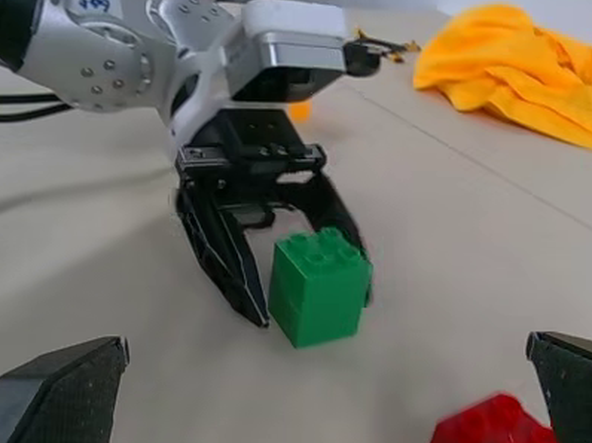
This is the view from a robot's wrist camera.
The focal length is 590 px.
**Range to the green cube (centimetres)? Leave out the unit.**
24.3

**Determine whether the green cube is narrower than 2cm.**
No.

